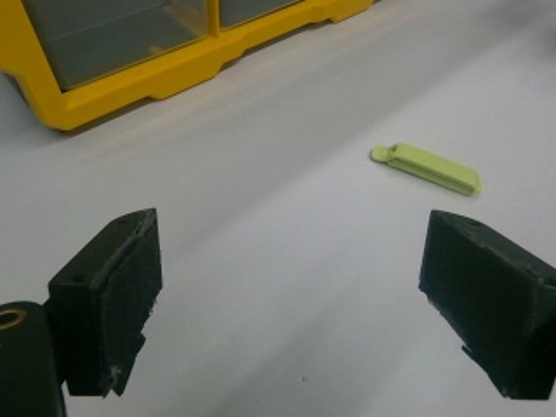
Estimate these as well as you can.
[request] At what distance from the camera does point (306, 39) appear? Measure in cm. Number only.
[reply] 33.7
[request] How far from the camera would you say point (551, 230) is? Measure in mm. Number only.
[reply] 229
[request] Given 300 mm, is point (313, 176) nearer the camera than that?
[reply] Yes.
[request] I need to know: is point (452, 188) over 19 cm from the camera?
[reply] Yes.
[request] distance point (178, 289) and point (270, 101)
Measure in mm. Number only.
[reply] 159
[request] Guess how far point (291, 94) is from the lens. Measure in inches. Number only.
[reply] 11.3
